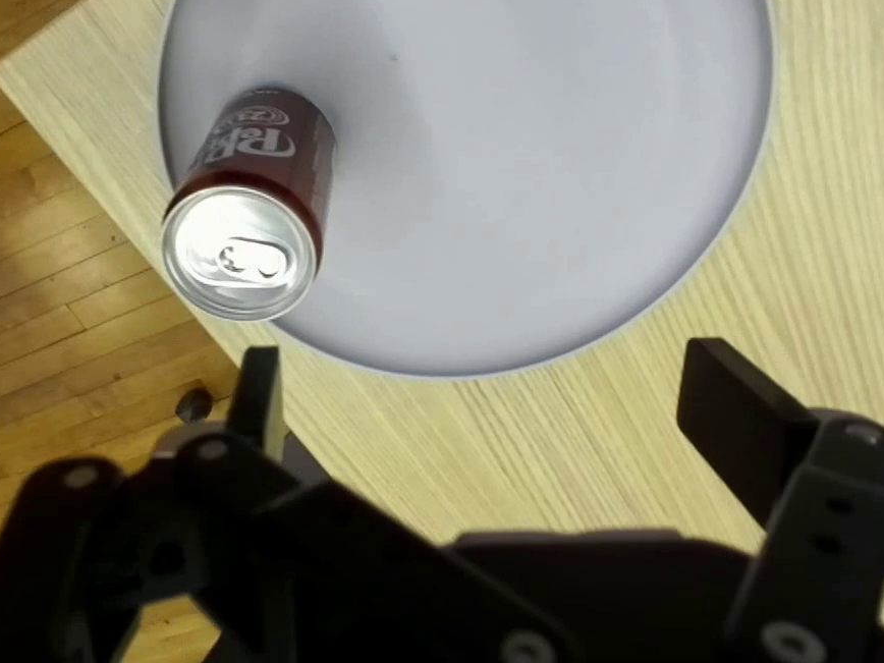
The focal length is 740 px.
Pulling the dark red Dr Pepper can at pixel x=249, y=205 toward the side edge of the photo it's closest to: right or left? left
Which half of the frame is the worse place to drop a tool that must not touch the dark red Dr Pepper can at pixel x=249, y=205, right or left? left
